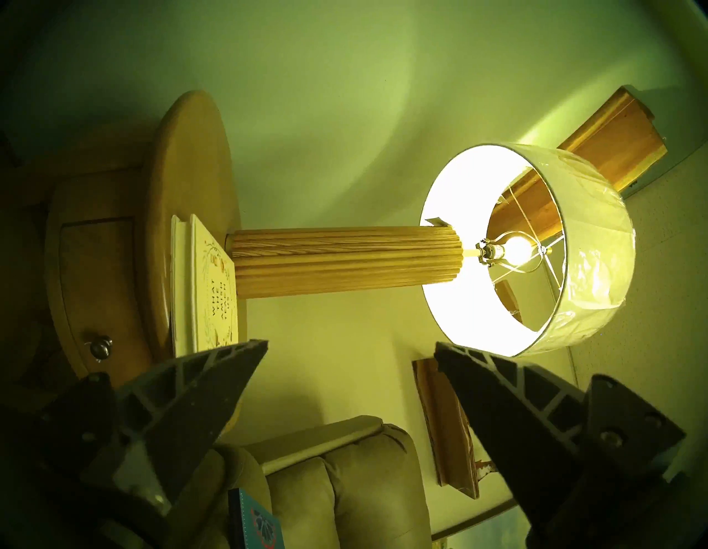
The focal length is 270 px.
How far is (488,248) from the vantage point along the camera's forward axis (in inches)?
22.89

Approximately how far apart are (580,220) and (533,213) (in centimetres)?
67.6

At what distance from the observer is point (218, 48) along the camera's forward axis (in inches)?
15.98

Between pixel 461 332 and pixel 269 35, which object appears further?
pixel 461 332

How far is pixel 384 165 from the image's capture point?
79.0cm

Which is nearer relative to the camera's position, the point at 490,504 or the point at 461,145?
the point at 461,145

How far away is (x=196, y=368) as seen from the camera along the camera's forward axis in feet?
0.27

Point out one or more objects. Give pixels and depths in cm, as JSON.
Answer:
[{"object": "drawer knob", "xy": [98, 347], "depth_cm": 18.9}]

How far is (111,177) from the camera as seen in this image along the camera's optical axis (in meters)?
0.20

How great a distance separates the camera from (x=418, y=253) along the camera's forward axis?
0.48 m

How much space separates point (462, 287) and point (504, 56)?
22.84 inches

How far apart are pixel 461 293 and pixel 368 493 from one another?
594mm

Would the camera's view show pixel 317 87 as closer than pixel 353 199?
Yes

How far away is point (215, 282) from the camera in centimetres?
26.4

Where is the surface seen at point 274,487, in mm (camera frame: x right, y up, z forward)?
(-179, -499, 558)

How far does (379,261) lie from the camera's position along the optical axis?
0.47m

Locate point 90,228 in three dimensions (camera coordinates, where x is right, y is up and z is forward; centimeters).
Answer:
(-21.8, 3.7, 18.7)

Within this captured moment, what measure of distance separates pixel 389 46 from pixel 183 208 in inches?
19.00
